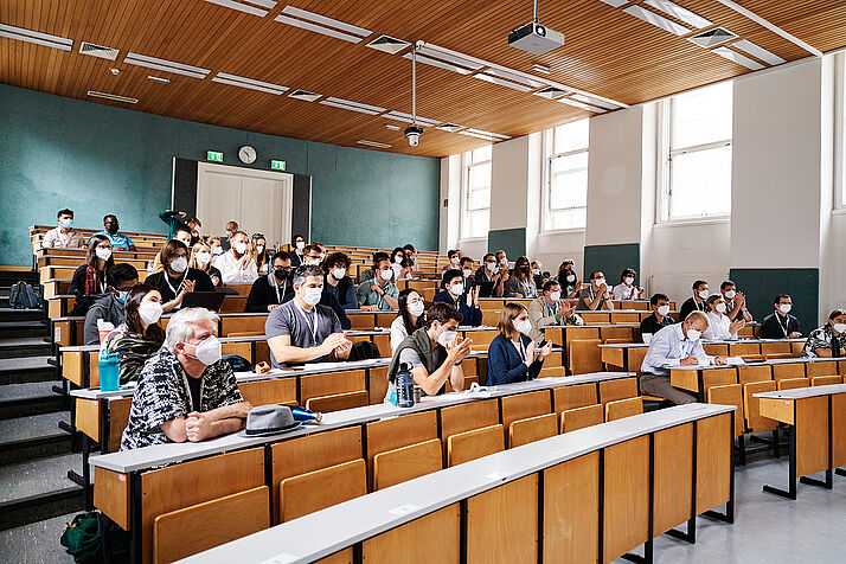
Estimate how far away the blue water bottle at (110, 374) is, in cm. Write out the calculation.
Edges: (104, 351), (104, 392)
Real span ~ 21.5 cm
Apparent span = 392 - 351 = 41 px
Focal length ~ 580 px
Distance from the camera = focal length * real span / apparent span = 580 * 21.5 / 41 = 304.1 cm
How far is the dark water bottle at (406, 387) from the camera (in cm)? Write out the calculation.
Edges: (404, 362), (406, 407)
Real span ~ 23.9 cm
Apparent span = sqrt((406 - 404)**2 + (407 - 362)**2) = 45 px
Distance from the camera = focal length * real span / apparent span = 580 * 23.9 / 45 = 308.0 cm
